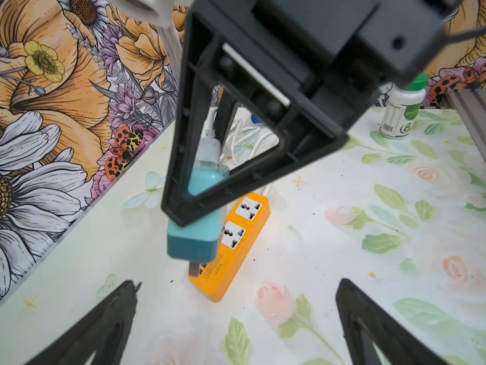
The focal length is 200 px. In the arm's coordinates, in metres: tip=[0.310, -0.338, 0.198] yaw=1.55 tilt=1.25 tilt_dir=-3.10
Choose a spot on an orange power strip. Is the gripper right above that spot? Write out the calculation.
Orange power strip: pixel (248, 217)
Going straight down, the gripper lands at: (270, 351)
Error right in the picture ≈ -0.016 m
Error up in the picture ≈ 0.155 m
Picture right, in the arm's axes = (cos(yaw), sin(yaw)) = (cos(1.55), sin(1.55)) = (0.021, 1.000)
Picture up, in the arm's axes = (-sin(yaw), cos(yaw)) = (-1.000, 0.021)
Move = error right × picture right + error up × picture up = -0.016 × (0.021, 1.000) + 0.155 × (-1.000, 0.021) = (-0.155, -0.013) m
New position = tip + move = (0.310, -0.338) + (-0.155, -0.013) = (0.155, -0.351) m
Distance to move = √((-0.155)² + (-0.013)²) = 0.156 m
Lined up (within 0.02 m)? 0.156 ≥ 0.02, so no
